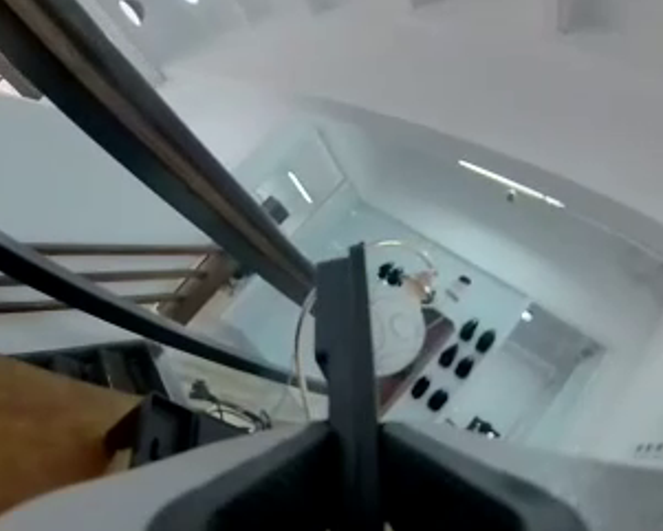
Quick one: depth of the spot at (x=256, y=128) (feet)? around 11.2 feet
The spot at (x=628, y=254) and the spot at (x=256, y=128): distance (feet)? around 14.4 feet
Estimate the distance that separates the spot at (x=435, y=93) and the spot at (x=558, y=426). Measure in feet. around 11.8 feet
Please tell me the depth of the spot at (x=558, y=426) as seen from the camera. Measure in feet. around 9.9 feet
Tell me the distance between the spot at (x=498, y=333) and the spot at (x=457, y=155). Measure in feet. around 7.3 feet
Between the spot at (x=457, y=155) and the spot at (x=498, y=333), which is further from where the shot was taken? the spot at (x=498, y=333)
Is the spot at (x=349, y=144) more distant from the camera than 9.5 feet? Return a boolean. true
